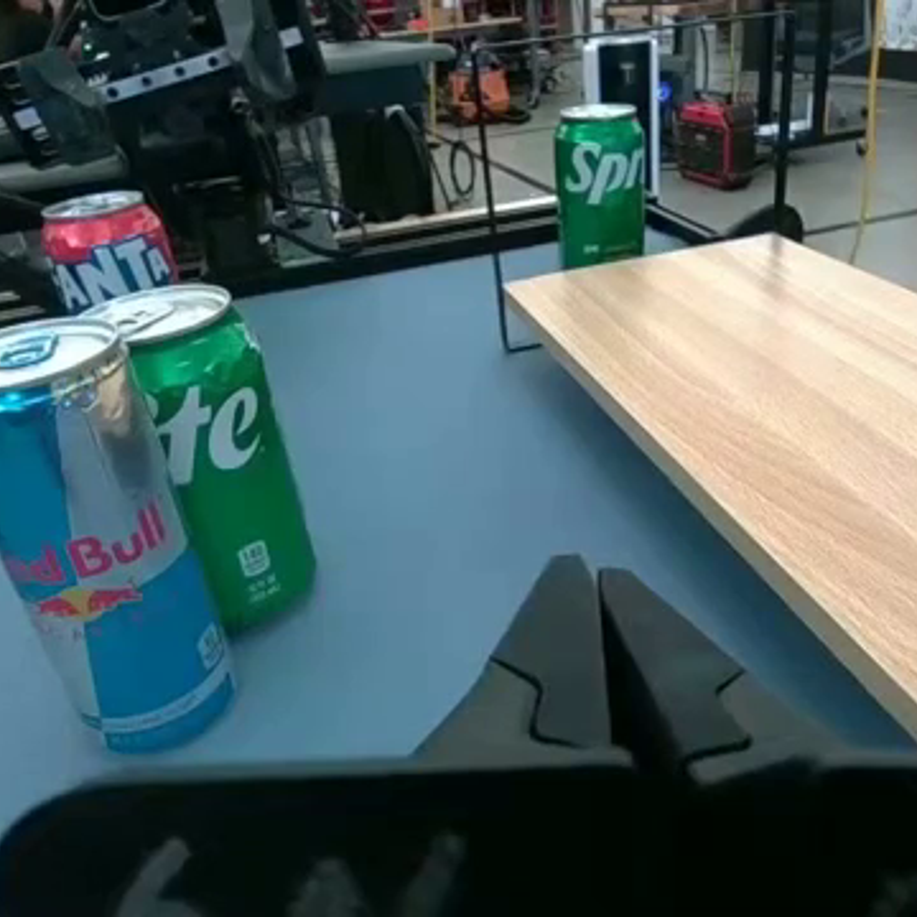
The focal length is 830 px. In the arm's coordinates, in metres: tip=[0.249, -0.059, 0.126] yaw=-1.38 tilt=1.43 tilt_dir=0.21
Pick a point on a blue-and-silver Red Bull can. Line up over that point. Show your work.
Blue-and-silver Red Bull can: pixel (36, 406)
Going straight down, the gripper lands: below the picture
Gap right in the picture ≈ -0.142 m
Gap up in the picture ≈ 0.112 m
Picture right, in the arm's axes = (cos(yaw), sin(yaw)) = (cos(-1.38), sin(-1.38)) = (0.190, -0.982)
Picture up, in the arm's axes = (-sin(yaw), cos(yaw)) = (0.982, 0.190)
Move = gap right × picture right + gap up × picture up = -0.142 × (0.190, -0.982) + 0.112 × (0.982, 0.190) = (0.083, 0.161) m
Goal = tip + move = (0.249, -0.059) + (0.083, 0.161) = (0.332, 0.102) m
Length of the move = √(0.083² + 0.161²) = 0.181 m
Lined up before moving (within 0.02 m)? 0.181 ≥ 0.02, so no
